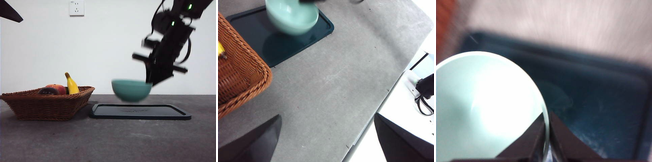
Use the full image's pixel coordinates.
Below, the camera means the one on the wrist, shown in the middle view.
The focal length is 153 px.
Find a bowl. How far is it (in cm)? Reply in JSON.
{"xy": [292, 15], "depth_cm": 41.7}
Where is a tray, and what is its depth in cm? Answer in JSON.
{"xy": [285, 44], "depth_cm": 39.9}
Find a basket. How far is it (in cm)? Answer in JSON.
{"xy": [238, 74], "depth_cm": 31.6}
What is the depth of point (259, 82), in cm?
27.4
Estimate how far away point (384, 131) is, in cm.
10.1
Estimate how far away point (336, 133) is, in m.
0.349
